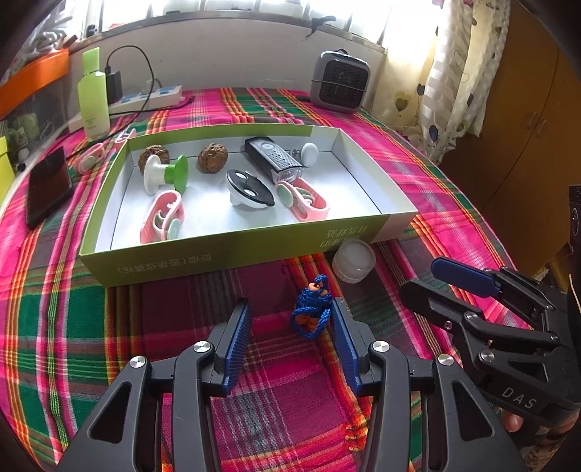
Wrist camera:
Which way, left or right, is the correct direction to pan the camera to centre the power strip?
Left
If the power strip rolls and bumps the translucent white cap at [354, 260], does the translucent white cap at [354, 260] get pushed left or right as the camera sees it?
Right
